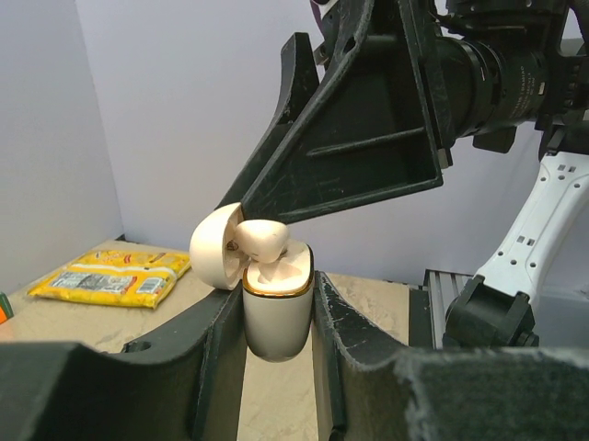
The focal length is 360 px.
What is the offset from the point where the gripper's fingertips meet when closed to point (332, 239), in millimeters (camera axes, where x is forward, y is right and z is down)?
(605, 76, 9)

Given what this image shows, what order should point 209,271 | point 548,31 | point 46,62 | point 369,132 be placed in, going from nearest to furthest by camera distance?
point 209,271
point 369,132
point 548,31
point 46,62

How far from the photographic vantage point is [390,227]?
70.8cm

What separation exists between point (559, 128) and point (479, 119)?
0.327 meters

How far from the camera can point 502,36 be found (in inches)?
8.07

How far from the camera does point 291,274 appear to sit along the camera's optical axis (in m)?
0.114

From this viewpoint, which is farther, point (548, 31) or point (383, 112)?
point (548, 31)

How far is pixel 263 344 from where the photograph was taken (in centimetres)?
11.1

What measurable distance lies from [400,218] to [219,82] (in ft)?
1.442

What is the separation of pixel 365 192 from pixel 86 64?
82.7 centimetres

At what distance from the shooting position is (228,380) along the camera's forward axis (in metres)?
0.092

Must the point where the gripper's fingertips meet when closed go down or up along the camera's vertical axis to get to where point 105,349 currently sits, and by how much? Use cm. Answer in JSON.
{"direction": "down", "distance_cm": 16.0}

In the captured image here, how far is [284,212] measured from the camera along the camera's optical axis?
5.33 inches

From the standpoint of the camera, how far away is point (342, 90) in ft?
0.475

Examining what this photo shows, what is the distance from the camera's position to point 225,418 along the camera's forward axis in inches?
3.50

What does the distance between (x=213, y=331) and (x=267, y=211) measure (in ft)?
0.187

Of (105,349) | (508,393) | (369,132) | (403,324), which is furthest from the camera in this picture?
(403,324)

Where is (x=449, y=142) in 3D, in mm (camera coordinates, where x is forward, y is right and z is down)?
(157, 66, -36)

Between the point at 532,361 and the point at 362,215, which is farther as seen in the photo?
the point at 362,215

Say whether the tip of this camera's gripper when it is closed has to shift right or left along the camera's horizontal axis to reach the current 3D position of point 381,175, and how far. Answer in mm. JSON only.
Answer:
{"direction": "right", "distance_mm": 42}

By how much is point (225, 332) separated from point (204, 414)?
2.3 centimetres

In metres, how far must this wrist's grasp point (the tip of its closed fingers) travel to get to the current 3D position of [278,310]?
0.042

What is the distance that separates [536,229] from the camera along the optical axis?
40.0cm

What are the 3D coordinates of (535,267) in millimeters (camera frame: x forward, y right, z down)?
(385, 254, 48)

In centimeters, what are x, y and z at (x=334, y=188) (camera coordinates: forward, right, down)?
(14.3, 1.4, -1.4)

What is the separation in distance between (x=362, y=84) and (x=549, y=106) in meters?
0.159
